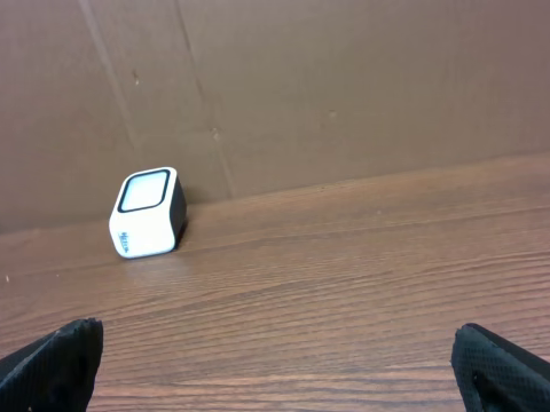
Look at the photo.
Calculate the distance from the spot at column 339, row 387 to the scanner at column 148, row 214. Roughly is fine.
about 35cm
Calculate the distance from the spot at column 240, row 385 to the spot at column 107, row 102. Roughly is fine.
about 51cm
Calculate the distance from the spot at column 477, row 139 to the spot at column 140, row 334. Roughly is fine.
about 55cm
Calculate the distance from the spot at column 49, row 350 to the spot at column 456, row 370. Roughly is fine.
about 10cm
